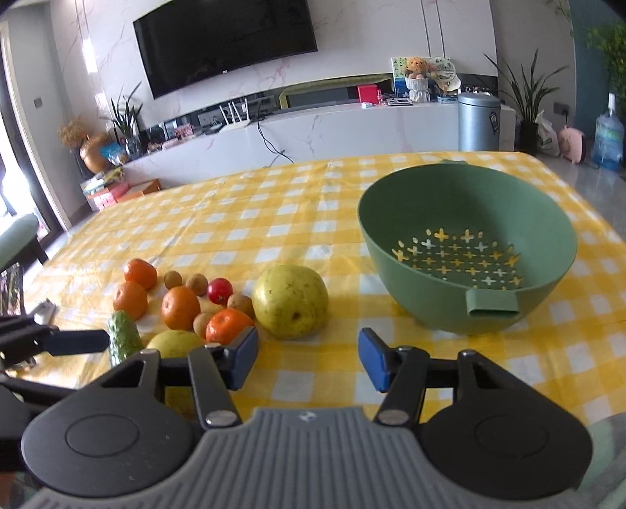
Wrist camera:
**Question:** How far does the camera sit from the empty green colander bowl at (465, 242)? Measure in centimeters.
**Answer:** 30.3 cm or so.

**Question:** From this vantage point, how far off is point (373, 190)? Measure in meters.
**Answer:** 0.272 m.

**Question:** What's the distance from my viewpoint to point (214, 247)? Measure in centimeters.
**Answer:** 40.0 cm from the camera.

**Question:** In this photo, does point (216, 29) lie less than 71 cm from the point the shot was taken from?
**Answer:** no

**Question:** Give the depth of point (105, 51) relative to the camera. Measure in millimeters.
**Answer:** Approximately 1470 mm.

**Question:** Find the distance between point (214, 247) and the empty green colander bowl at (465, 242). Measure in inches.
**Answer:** Approximately 12.9 in.

